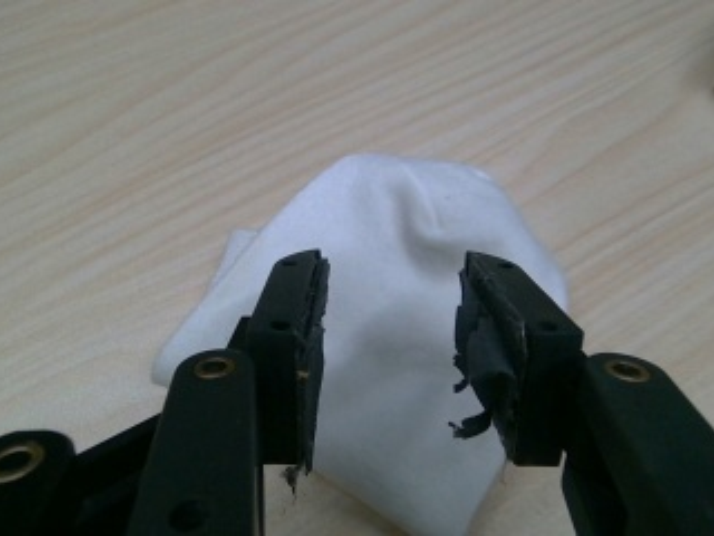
**Question:** Measure the straight-line distance from pixel (x=630, y=211) to pixel (x=159, y=115). (Unit: mm) A rough figure will do.
**Answer:** 173

**Question:** Camera distance of pixel (x=708, y=206), in mm? A rough figure will do.
**Answer:** 161

**Question:** From the viewpoint of this shot, is pixel (x=81, y=360) under 61 millimeters away? Yes or no?
**Answer:** No.

**Question:** Pixel (x=616, y=510) and pixel (x=159, y=115): which of them is farther from the lens?
**Answer:** pixel (x=159, y=115)

**Question:** Distance of pixel (x=88, y=394) from the lens, in mm? A rough figure will do.
**Answer:** 133

**Question:** What's the camera's distance to pixel (x=630, y=211), in mm? A rough figure will do.
**Answer:** 161

**Question:** If I'm looking through this camera, how far away is pixel (x=380, y=255), in mm? A rough figure will do.
**Answer:** 137

